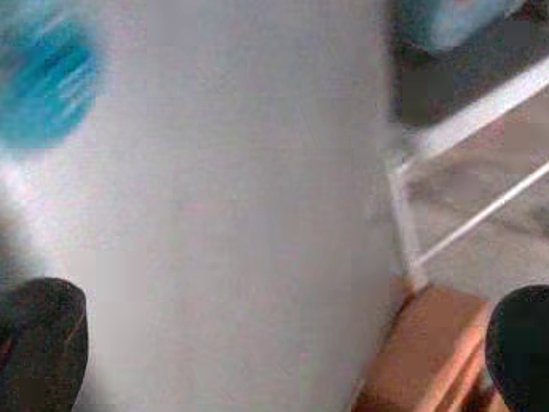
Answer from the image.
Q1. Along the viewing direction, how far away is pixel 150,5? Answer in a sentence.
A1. In camera coordinates, pixel 150,5 has a depth of 33.9 centimetres.

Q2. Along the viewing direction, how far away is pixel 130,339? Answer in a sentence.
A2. In camera coordinates, pixel 130,339 has a depth of 35.3 centimetres.

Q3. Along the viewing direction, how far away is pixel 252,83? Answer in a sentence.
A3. In camera coordinates, pixel 252,83 has a depth of 42.8 centimetres.

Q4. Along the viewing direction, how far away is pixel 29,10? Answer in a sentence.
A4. In camera coordinates, pixel 29,10 has a depth of 27.3 centimetres.

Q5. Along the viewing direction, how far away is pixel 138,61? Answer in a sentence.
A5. In camera coordinates, pixel 138,61 has a depth of 33.4 centimetres.

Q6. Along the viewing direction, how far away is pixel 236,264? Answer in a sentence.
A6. In camera coordinates, pixel 236,264 has a depth of 43.9 centimetres.

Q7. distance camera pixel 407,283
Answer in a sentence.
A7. Pixel 407,283 has a depth from the camera of 88.0 centimetres.

